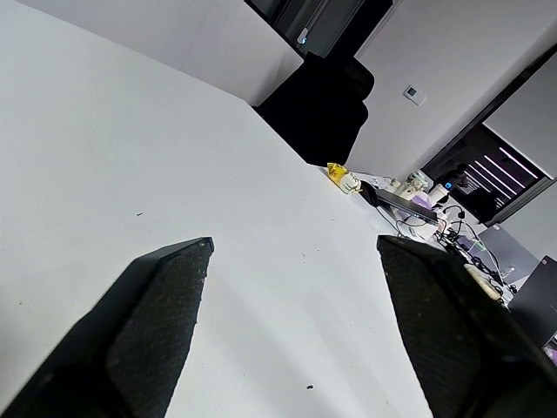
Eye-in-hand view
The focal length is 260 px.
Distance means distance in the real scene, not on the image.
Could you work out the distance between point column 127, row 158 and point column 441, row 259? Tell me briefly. About 0.244 m apart.
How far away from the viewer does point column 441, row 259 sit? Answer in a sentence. It's roughly 0.069 m from the lens.
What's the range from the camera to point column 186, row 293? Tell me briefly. Depth: 0.080 m.
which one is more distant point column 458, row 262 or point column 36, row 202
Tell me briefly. Farther: point column 36, row 202
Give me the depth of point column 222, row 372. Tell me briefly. 0.144 m or so.
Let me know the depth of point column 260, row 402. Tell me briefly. About 0.144 m from the camera.
